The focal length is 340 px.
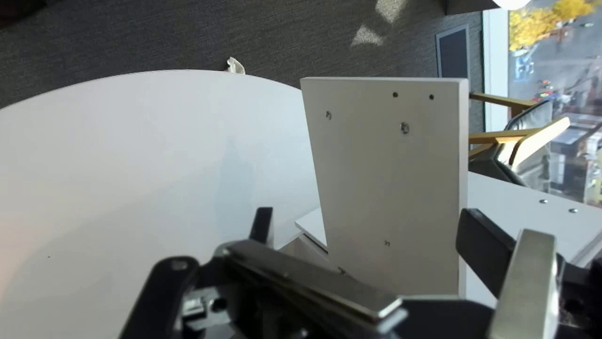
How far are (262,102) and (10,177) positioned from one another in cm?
31.4

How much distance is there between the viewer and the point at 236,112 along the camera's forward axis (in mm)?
495

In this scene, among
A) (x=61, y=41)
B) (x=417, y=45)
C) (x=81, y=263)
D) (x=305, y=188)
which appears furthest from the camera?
(x=417, y=45)

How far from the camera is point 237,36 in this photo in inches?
48.14

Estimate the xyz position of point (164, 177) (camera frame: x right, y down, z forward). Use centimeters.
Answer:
(-18.8, 0.9, 46.9)

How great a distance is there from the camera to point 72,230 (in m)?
0.431

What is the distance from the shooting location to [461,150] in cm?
22.2

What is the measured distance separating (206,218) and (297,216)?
0.159 metres

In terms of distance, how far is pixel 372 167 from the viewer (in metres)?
0.299

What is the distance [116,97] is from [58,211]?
0.507 feet

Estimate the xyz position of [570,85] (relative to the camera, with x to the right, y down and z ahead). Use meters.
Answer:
(1.512, -0.485, 1.949)

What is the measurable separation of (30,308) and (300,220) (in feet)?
1.186

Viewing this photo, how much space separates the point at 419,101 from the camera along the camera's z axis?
0.229m

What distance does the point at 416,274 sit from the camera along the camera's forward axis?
0.306 metres

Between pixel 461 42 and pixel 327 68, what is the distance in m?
0.859

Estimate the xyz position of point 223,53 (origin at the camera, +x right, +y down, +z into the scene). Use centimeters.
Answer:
(-28.0, -41.4, 121.5)

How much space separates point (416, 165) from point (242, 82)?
0.313 m

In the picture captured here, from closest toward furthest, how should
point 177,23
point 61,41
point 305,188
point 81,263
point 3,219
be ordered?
point 3,219 → point 81,263 → point 305,188 → point 61,41 → point 177,23

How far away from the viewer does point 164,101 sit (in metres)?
0.444

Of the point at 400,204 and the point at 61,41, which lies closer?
the point at 400,204

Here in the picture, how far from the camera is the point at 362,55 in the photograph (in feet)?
5.023

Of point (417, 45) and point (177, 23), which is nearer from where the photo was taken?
point (177, 23)

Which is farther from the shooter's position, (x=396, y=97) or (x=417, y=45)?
(x=417, y=45)
